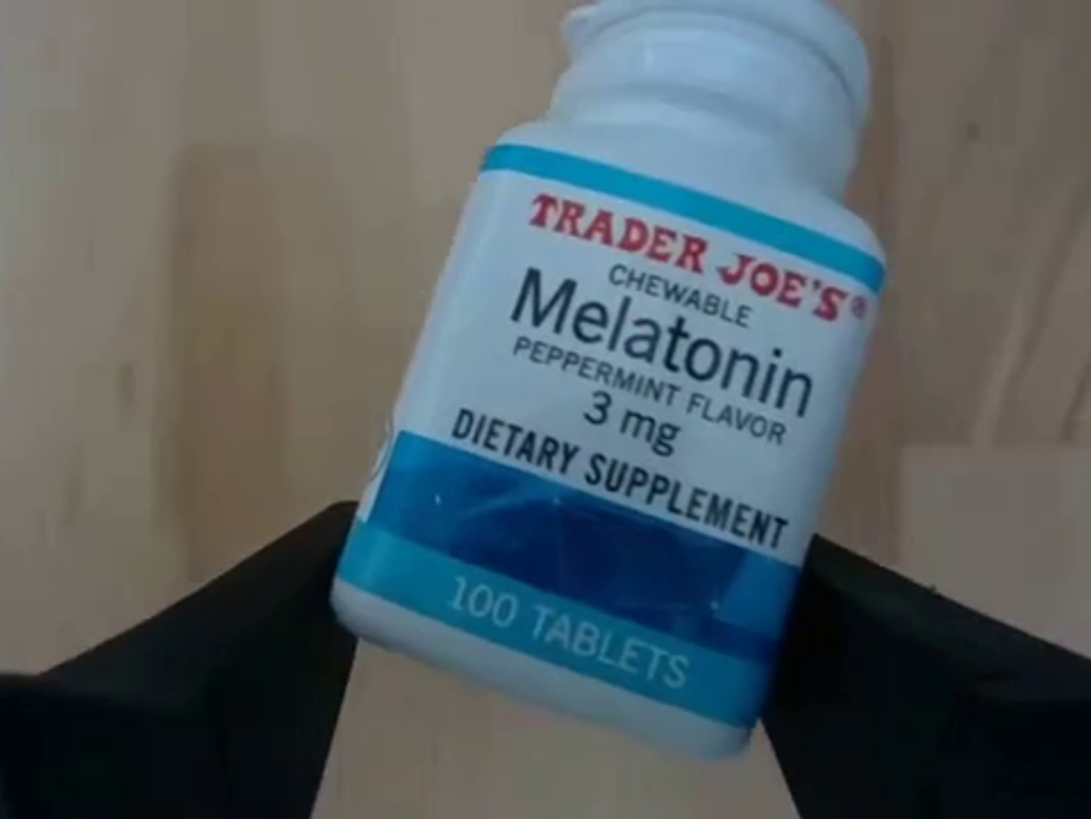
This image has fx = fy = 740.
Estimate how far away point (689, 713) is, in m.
0.07
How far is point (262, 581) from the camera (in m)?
0.08
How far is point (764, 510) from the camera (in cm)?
7.5
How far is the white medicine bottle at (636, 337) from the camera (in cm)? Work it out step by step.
Real size: about 4.6 cm
Edge pixels: (442, 273), (846, 406)
Size in the image = sqrt((846 - 442)^2 + (406 - 273)^2) = 425 px
Distance = focal length * real size / size in the image = 740 * 4.6 / 425 = 8.0 cm
